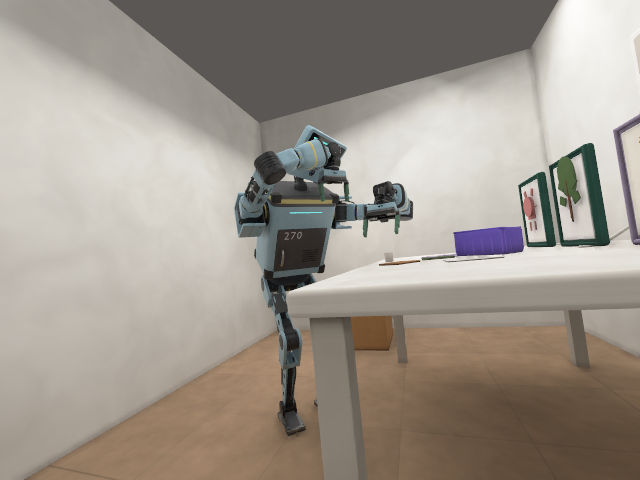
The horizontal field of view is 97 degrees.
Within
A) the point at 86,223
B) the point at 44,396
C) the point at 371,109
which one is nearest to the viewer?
the point at 44,396

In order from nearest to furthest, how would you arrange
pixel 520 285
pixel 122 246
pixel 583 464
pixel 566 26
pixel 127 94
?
pixel 520 285, pixel 583 464, pixel 122 246, pixel 127 94, pixel 566 26

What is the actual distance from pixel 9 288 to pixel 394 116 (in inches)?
124.68

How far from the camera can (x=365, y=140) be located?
10.155ft

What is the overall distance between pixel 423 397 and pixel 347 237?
184.5 centimetres

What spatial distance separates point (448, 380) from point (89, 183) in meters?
2.342

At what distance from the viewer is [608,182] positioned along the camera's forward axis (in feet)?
5.988

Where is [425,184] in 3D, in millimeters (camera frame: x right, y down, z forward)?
(1077, -567, 2885)

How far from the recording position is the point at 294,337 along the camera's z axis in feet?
4.226

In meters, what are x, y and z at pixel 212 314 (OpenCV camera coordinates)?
(-0.895, 0.621, 2.353)

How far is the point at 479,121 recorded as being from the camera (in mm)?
2747

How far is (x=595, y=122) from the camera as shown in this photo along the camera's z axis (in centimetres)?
187.9

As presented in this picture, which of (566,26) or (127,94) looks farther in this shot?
(566,26)

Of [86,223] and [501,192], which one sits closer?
[86,223]

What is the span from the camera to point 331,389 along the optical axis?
0.507 m

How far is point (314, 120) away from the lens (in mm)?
3293

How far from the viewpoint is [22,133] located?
130.5cm

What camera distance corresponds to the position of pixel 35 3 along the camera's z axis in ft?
4.631

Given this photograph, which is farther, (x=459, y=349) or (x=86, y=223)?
(x=459, y=349)

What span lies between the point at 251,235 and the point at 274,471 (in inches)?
37.88

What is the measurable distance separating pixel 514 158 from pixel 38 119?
3.434 m

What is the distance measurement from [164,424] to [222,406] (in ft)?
0.969

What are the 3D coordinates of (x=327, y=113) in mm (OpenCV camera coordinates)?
(86, -1453, 3245)
